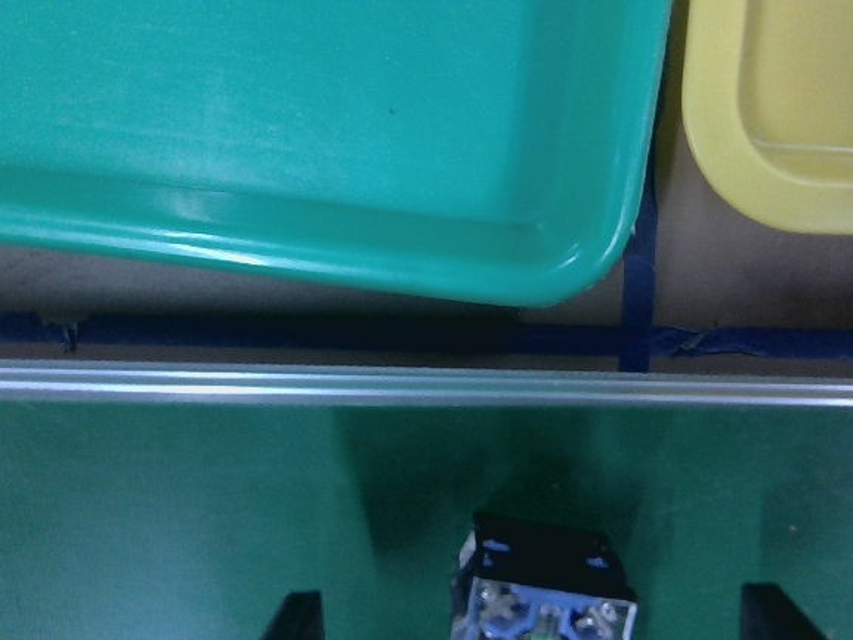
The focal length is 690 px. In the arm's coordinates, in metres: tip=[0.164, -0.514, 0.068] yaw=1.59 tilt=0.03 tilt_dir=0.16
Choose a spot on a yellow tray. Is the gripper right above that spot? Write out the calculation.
Yellow tray: pixel (816, 96)
Spot straight below the gripper: (526, 602)
Gap right in the picture ≈ 0.092 m
Gap up in the picture ≈ 0.124 m
Picture right, in the arm's axes = (cos(yaw), sin(yaw)) = (cos(1.59), sin(1.59)) = (-0.019, 1.000)
Picture up, in the arm's axes = (-sin(yaw), cos(yaw)) = (-1.000, -0.019)
Move = gap right × picture right + gap up × picture up = 0.092 × (-0.019, 1.000) + 0.124 × (-1.000, -0.019) = (-0.126, 0.090) m
New position = tip + move = (0.164, -0.514) + (-0.126, 0.090) = (0.038, -0.424) m
Distance to move = √((-0.126)² + 0.090²) = 0.155 m
Lined up (within 0.02 m)? 0.155 ≥ 0.02, so no
